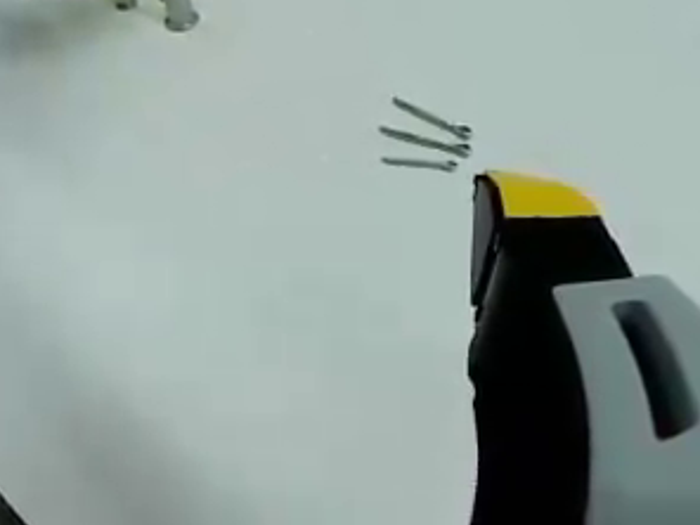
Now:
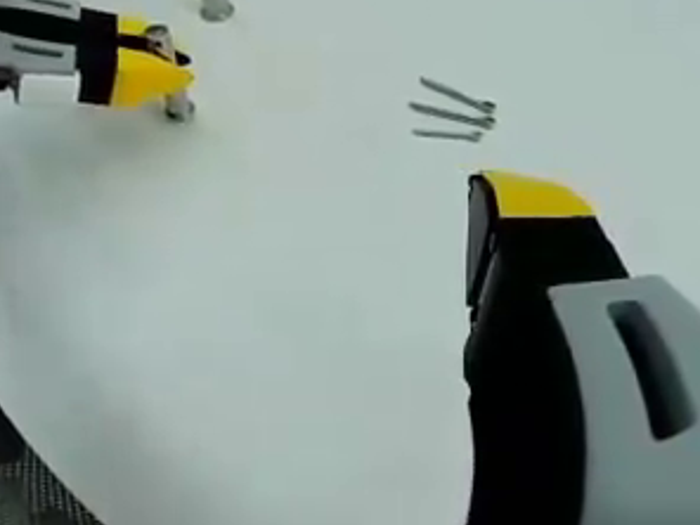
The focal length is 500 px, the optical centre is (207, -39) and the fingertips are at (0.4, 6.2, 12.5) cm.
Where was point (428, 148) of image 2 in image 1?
[399, 177]
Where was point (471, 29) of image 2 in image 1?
[450, 40]
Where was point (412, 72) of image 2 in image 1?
[385, 86]
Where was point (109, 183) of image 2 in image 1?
[84, 190]
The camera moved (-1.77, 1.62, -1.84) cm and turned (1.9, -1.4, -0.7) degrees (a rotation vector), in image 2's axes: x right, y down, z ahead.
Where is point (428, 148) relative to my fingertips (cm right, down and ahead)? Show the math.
In image 1: (399, 177)
Lens distortion: noticeable, but triangulation still works here
With the camera's turn undone = (399, 177) rotated by (-1.9, 1.4, 0.7) degrees = (413, 202)
Disparity in y = 202 - 148 = 54 px
Pixels from centre = 202 - (-39) = 241 px
Depth = (focal length * move down - pixels from centre * move ahead) / disparity = (500 * 1.62 - 241 * (-1.84)) / 54 = (810 - (-443.44)) / 54 = 1253.44 / 54 = 23.2 cm
Right of the camera: about 11.7 cm
Down from the camera: about 9.8 cm
From the fingertips = (right, down, depth) - fingertips = (11.7, 9.8, 23.2) - (0.4, 6.2, 12.5) = (11.3, 3.6, 10.7) cm
Between the fingers? no
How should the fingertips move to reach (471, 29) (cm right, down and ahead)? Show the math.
In image 1: (450, 40)
Lens distortion: noticeable, but triangulation still works here
With the camera's turn undone = (450, 40) rotated by (-1.9, 1.4, 0.7) degrees = (466, 61)
Disparity in y = 61 - 29 = 32 px
Pixels from centre = 61 - (-39) = 100 px
Depth = (focal length * move down - pixels from centre * move ahead) / disparity = (500 * 1.62 - 100 * (-1.84)) / 32 = (810 - (-184)) / 32 = 994 / 32 = 31.1 cm
Right of the camera: about 18.4 cm
Down from the camera: about 4.7 cm
From the fingertips = (right, down, depth) - fingertips = (18.4, 4.7, 31.1) - (0.4, 6.2, 12.5) = (18.0, -1.5, 18.6) cm
Between the fingers? no
